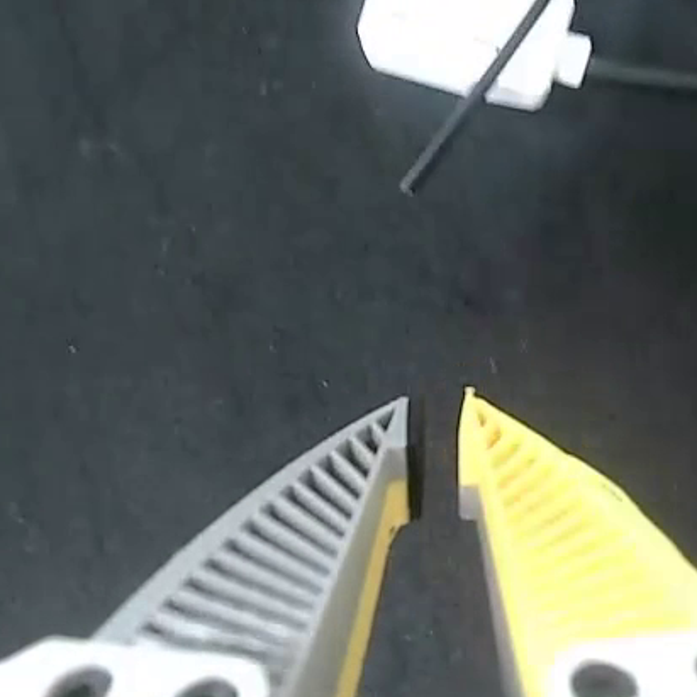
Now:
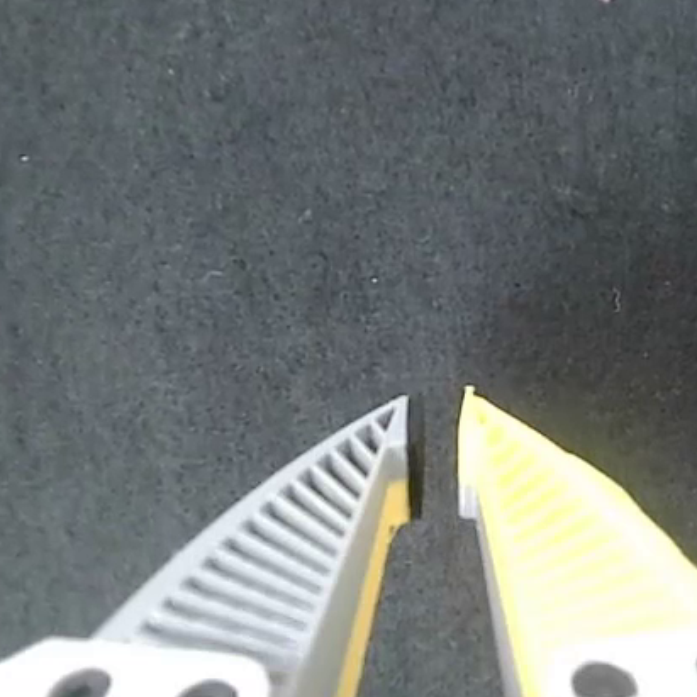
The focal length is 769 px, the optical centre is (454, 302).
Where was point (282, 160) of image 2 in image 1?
[247, 314]
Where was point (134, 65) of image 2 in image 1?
[136, 271]
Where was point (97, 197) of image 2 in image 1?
[126, 365]
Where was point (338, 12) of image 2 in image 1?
[265, 208]
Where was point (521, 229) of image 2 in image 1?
[418, 329]
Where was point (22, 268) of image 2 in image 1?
[83, 425]
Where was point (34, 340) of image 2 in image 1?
[99, 473]
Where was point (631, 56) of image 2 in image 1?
[466, 199]
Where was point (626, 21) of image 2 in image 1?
[457, 176]
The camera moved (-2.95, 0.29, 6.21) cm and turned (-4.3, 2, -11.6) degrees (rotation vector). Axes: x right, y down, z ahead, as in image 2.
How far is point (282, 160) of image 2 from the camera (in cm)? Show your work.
Match in image 1: (247, 314)
Lens distortion: small
With the camera's turn undone = (247, 314) rotated by (4.3, -2, 11.6) degrees = (225, 211)
Disparity in x = 225 - 282 = -57 px
Pixels from centre = 225 - 454 = -229 px
Depth = (focal length * move right - pixels from centre * move ahead) / disparity = (769 * (-2.95) - (-229) * 6.21) / (-57) = (-2268.55 - (-1422.09)) / (-57) = -846.46 / (-57) = 14.9 cm
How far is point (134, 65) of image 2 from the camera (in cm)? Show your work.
Match in image 1: (136, 271)
Lens distortion: small
With the camera's turn undone = (136, 271) rotated by (4.3, -2, 11.6) degrees = (120, 145)
Disparity in y = 145 - 65 = 80 px
Pixels from centre = 145 - 302 = -157 px
Depth = (focal length * move down - pixels from centre * move ahead) / disparity = (769 * 0.29 - (-157) * 6.21) / 80 = (223.01 - (-974.97)) / 80 = 1197.98 / 80 = 15.0 cm
